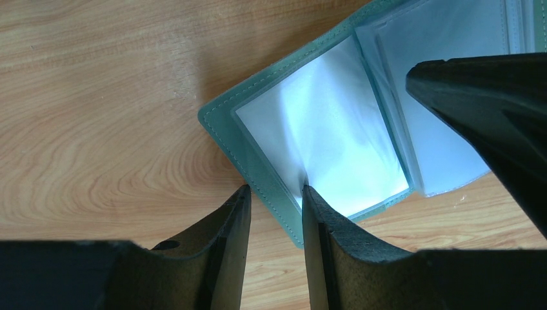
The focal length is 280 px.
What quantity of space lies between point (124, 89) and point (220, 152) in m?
0.05

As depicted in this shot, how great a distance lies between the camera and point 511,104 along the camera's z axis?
61mm

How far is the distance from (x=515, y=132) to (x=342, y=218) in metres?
0.06

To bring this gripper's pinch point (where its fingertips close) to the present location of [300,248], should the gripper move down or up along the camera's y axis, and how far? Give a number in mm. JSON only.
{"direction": "down", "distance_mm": 39}

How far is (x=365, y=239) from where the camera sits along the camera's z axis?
80 mm

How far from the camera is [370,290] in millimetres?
49

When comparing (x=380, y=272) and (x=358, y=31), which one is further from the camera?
(x=358, y=31)

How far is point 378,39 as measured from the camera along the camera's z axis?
0.11 m

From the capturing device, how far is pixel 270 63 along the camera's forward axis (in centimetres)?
12.4

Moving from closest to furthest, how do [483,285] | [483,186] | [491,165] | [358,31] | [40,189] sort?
[483,285]
[491,165]
[358,31]
[40,189]
[483,186]

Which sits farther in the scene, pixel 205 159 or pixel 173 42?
pixel 205 159

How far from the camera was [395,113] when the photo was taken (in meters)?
0.12

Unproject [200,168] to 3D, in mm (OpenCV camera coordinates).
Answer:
(-40, 6, 143)

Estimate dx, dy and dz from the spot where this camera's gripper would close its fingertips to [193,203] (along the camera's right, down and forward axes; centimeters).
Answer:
(-4.5, 0.8, 0.2)

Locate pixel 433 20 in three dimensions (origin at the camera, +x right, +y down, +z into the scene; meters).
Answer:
(0.061, -0.054, 0.108)

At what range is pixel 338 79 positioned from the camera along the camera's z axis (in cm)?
12.4

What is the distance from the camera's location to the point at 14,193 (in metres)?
0.14

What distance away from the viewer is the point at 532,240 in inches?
7.82

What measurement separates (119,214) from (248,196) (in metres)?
0.08

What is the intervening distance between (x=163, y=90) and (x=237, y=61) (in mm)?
36

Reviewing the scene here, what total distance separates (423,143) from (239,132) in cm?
8.6

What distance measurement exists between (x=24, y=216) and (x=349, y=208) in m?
0.17

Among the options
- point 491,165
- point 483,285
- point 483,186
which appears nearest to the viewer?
point 483,285

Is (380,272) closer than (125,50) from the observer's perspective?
Yes

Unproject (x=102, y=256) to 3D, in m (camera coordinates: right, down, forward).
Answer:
(-0.020, 0.011, 0.032)

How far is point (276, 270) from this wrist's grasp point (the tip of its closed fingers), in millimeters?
65

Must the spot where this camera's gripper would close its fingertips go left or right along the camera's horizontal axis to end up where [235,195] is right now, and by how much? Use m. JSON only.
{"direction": "left", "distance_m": 0.018}
